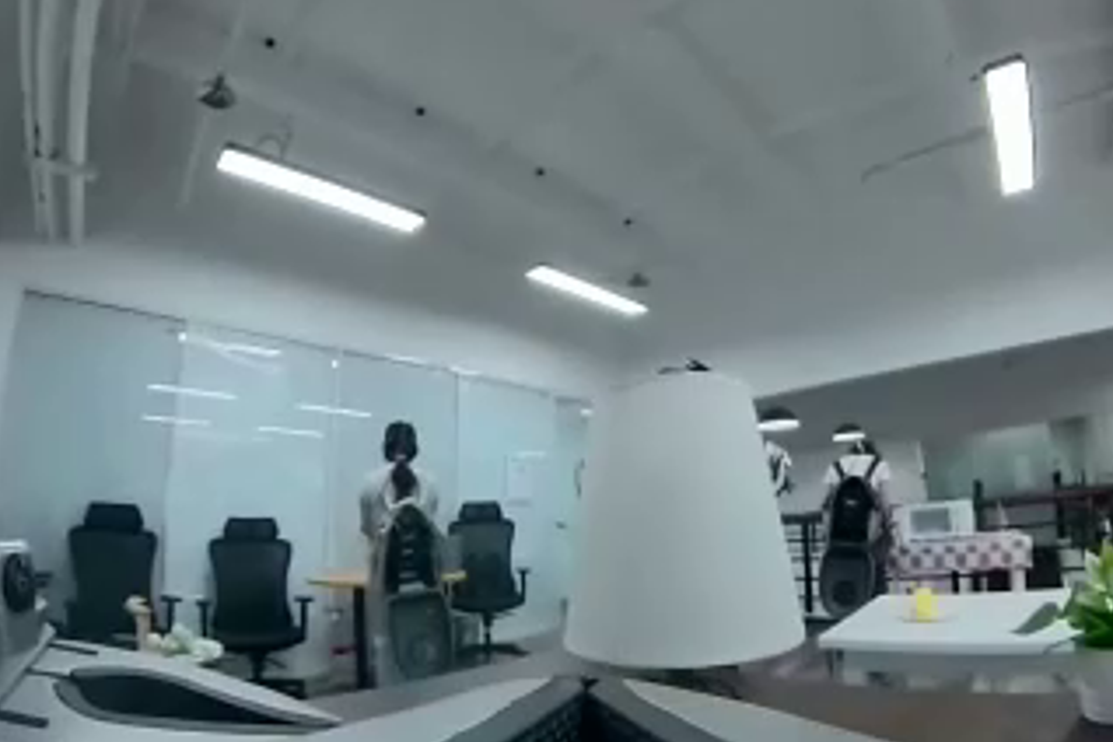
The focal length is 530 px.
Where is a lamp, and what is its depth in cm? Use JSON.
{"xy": [684, 526], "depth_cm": 29.6}
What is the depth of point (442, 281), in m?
4.459
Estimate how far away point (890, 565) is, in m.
3.013
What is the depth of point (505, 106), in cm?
318.8
